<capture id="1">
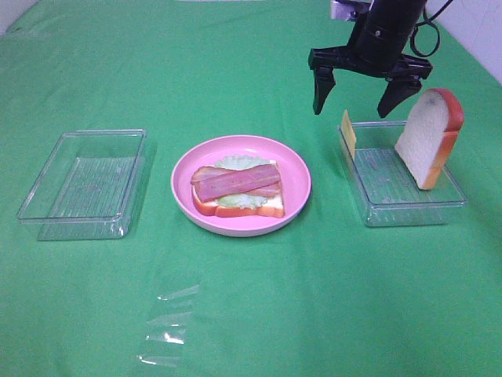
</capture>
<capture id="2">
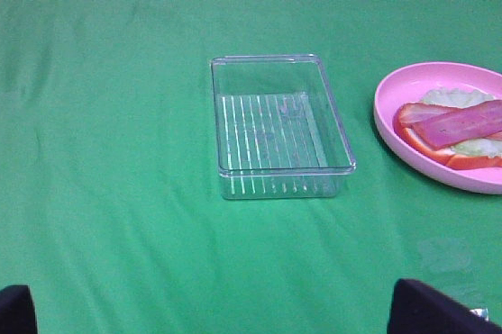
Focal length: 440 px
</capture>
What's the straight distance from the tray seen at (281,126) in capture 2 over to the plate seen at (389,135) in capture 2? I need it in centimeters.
~12.1cm
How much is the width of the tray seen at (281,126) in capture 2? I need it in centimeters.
That'd be about 14.1cm.
